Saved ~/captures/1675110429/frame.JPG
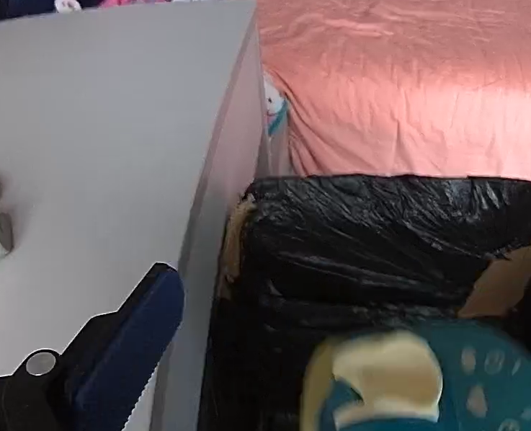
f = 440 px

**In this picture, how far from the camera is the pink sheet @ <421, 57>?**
34.2 in.

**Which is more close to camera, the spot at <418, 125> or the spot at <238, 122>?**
The spot at <238, 122>.

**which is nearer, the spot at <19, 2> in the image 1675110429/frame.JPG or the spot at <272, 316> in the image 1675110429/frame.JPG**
The spot at <272, 316> in the image 1675110429/frame.JPG.

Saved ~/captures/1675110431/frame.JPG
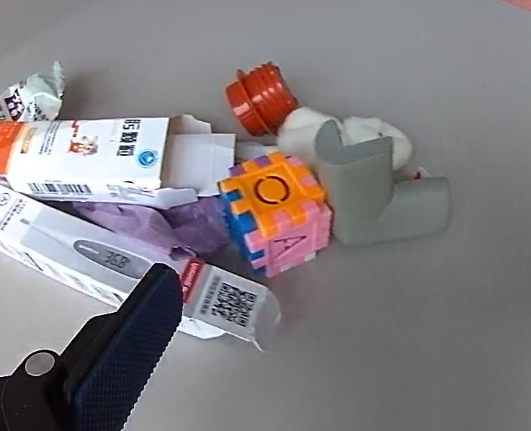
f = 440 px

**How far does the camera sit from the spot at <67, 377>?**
3.0 in.

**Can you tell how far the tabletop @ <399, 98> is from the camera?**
11.5 in.

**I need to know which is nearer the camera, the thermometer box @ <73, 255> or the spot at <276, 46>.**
The thermometer box @ <73, 255>.

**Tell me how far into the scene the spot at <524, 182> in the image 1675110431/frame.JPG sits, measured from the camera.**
9.5 in.

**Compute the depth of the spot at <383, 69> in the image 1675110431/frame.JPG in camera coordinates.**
12.3 in.

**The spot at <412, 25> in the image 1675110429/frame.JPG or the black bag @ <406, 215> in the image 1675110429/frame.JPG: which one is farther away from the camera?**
The spot at <412, 25> in the image 1675110429/frame.JPG.

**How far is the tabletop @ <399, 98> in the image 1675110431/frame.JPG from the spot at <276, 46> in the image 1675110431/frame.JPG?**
4.3 in.

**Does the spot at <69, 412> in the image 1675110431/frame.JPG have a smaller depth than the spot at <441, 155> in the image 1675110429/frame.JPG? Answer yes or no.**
Yes.

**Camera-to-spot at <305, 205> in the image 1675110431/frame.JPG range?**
7.4 in.

